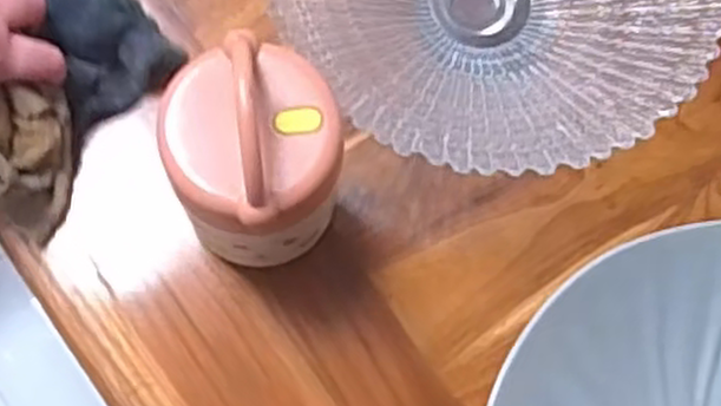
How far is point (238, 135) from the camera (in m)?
0.448
